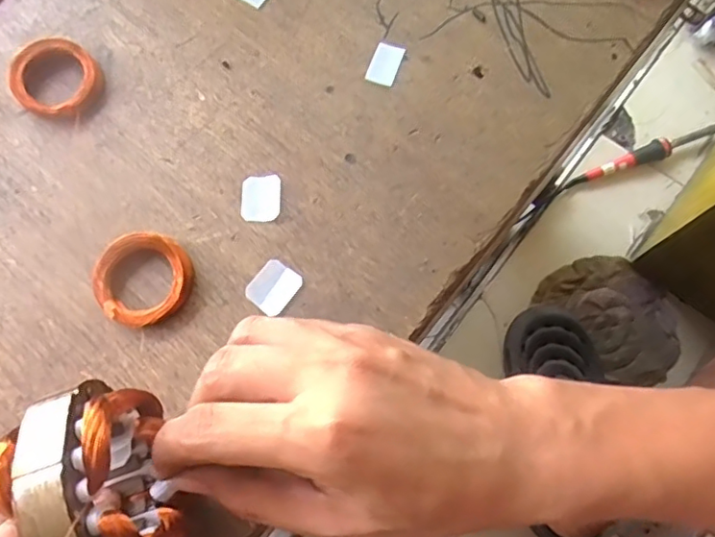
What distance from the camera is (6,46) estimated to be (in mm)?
330

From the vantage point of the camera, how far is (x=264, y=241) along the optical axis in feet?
0.981

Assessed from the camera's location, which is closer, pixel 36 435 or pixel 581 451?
pixel 36 435

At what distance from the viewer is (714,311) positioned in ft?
2.443

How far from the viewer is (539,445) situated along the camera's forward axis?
0.229m

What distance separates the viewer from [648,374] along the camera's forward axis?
2.489 feet

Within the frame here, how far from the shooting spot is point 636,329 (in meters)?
0.770

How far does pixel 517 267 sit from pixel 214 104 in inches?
22.18

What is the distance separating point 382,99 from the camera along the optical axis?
1.049ft

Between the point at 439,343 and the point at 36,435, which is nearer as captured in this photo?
the point at 36,435

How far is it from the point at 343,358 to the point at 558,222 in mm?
673

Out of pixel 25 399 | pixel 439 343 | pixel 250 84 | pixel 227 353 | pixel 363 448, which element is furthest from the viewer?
pixel 439 343

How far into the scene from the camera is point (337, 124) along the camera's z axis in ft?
1.037

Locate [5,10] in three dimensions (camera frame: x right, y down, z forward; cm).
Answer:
(-20.1, -14.7, 33.6)

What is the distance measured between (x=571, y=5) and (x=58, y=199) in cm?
30.2

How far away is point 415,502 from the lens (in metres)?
0.207

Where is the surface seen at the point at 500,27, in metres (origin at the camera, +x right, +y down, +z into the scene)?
(0.081, -0.137, 0.330)

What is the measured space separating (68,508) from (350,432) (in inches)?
3.56

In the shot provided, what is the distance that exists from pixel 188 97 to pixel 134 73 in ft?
0.114

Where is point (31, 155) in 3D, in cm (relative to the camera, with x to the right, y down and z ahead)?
(-17.2, -6.0, 31.3)

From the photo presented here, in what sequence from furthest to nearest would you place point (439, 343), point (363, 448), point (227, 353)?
point (439, 343)
point (227, 353)
point (363, 448)

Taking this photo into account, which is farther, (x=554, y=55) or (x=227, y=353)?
(x=554, y=55)

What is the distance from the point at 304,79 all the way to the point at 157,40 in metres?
0.087
